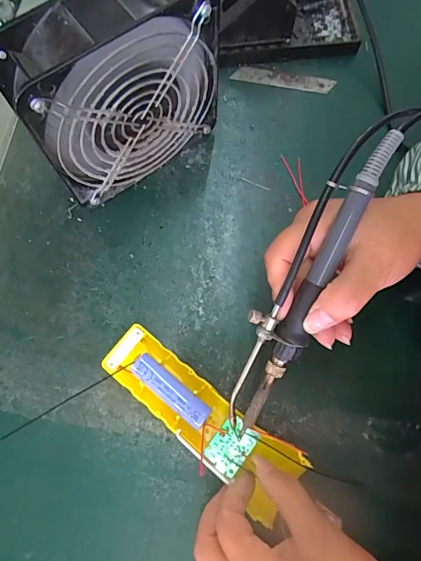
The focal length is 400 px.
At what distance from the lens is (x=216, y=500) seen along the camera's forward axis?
0.269 metres

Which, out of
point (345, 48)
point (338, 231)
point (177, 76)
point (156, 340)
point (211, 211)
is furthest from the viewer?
point (345, 48)

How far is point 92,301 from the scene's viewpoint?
33.3 cm

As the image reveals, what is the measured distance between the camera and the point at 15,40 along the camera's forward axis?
0.769 feet

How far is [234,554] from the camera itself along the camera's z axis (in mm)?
226

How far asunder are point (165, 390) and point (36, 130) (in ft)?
0.637

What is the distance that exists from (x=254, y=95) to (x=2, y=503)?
0.411m

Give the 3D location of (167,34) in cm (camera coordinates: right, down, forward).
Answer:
(-2.7, -15.5, 23.9)

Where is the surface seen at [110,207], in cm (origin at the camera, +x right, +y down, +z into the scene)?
(-9.2, -6.7, 35.5)

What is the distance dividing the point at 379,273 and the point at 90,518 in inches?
10.27

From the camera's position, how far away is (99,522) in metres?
0.293

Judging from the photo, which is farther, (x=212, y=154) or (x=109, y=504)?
(x=212, y=154)

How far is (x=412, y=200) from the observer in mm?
264

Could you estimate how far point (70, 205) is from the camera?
35.3 cm

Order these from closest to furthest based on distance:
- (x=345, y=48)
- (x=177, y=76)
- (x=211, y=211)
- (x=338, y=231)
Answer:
(x=338, y=231) < (x=177, y=76) < (x=211, y=211) < (x=345, y=48)

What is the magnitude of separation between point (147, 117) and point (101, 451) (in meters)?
0.254

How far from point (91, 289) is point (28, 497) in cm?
15.9

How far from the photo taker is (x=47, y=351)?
1.056 feet

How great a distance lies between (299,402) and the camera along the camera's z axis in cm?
31.6

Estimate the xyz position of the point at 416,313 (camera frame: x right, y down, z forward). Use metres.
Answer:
(0.165, 0.025, 0.326)

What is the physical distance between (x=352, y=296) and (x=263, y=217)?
145mm

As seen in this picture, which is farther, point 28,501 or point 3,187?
point 3,187
